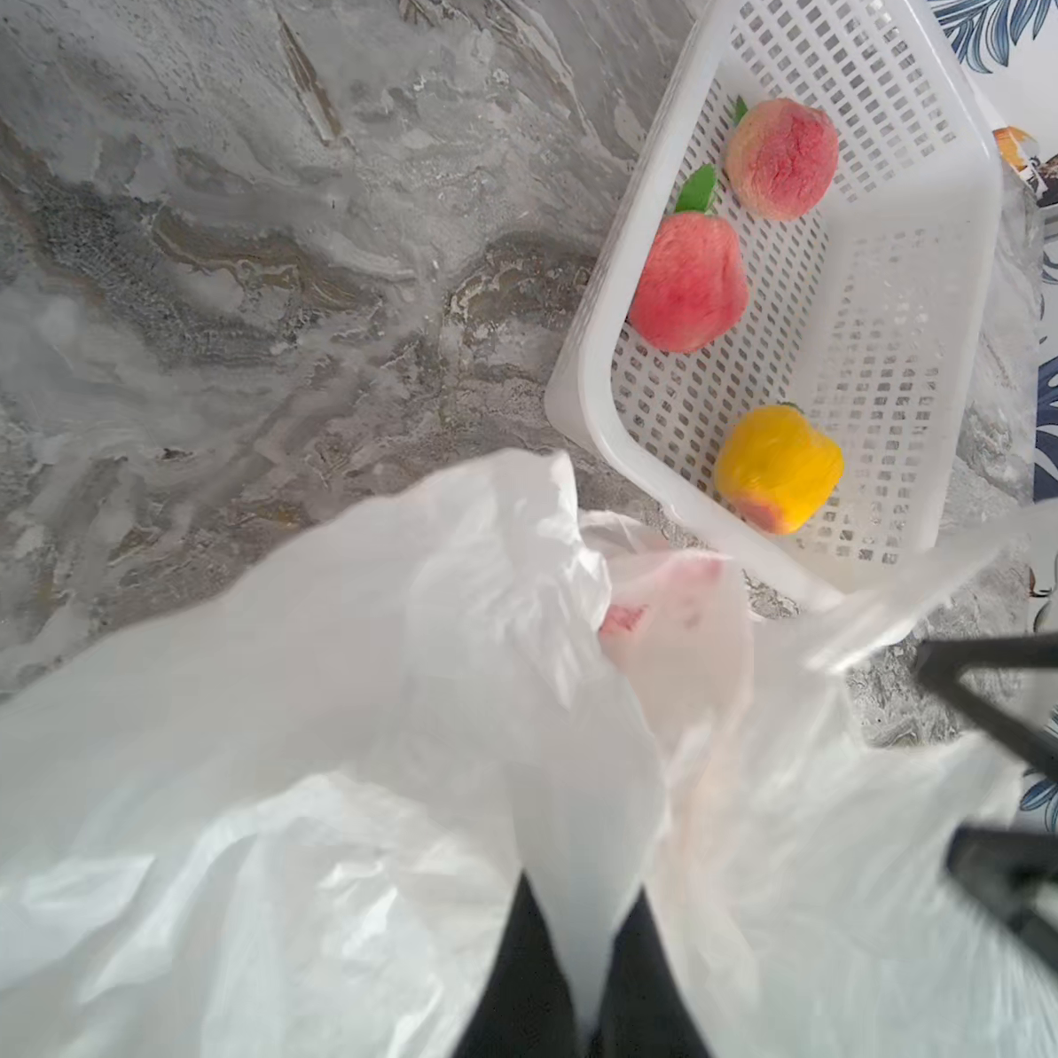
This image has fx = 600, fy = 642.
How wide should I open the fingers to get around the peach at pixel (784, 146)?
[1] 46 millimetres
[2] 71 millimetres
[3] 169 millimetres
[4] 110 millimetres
[2]
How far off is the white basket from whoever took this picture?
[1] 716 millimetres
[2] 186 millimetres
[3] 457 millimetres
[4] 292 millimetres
[3]
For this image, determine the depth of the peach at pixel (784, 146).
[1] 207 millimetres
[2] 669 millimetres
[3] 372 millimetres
[3]
